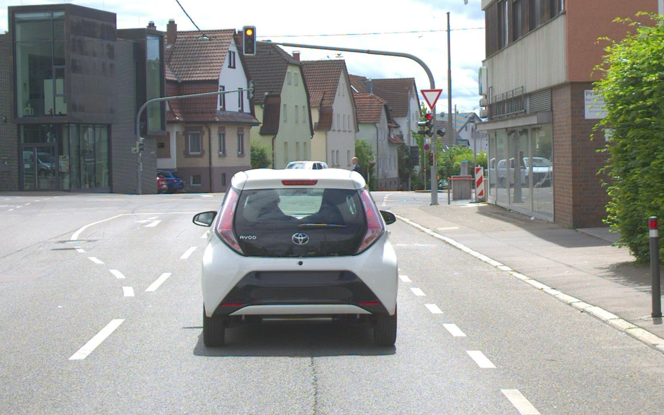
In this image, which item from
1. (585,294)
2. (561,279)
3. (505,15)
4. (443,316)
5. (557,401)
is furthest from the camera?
(505,15)

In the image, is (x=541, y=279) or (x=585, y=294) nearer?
(x=585, y=294)

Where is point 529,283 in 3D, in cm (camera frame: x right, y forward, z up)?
(252, 1870, -96)

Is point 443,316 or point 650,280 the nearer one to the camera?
point 443,316

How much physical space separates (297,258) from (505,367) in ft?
5.93

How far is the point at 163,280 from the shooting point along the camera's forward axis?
18954mm

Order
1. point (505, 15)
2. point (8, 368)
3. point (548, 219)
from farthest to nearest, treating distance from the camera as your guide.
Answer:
point (505, 15), point (548, 219), point (8, 368)

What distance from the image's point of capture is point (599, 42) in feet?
97.8

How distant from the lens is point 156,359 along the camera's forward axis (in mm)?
11635

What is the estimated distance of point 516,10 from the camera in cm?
4235

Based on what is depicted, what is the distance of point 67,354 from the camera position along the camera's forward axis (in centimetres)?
1181

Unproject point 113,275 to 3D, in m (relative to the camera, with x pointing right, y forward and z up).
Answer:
(-2.93, 19.69, -0.91)

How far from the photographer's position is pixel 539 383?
1016 cm

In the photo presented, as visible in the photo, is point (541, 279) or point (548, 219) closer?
point (541, 279)

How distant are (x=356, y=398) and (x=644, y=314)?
5410mm

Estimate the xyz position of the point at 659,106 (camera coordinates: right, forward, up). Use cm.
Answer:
(404, 1803, 123)

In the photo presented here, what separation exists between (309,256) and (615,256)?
11914mm

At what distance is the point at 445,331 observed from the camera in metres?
13.3

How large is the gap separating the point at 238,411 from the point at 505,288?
927 centimetres

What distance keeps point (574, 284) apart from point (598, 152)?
40.6 ft

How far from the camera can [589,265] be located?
2077cm

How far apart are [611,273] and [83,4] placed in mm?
60907

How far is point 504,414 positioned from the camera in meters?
8.91
